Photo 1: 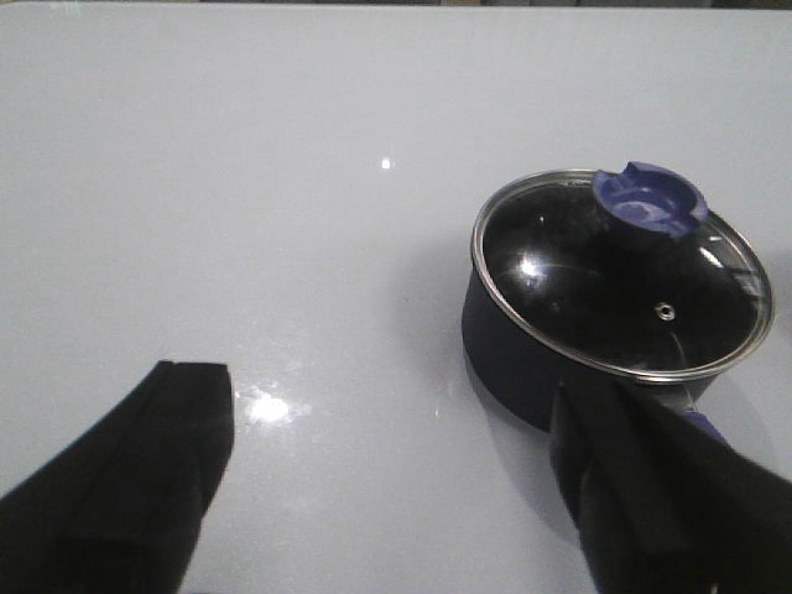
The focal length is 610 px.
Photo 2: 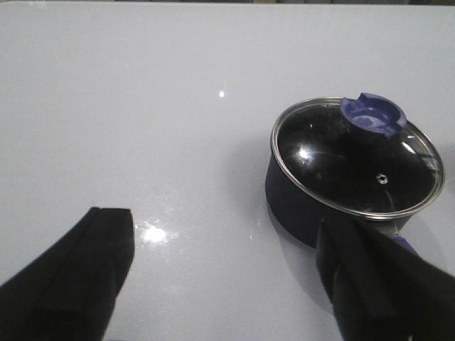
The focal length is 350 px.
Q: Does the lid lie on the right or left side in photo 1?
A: Right
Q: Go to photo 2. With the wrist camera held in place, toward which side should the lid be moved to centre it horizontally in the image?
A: Left
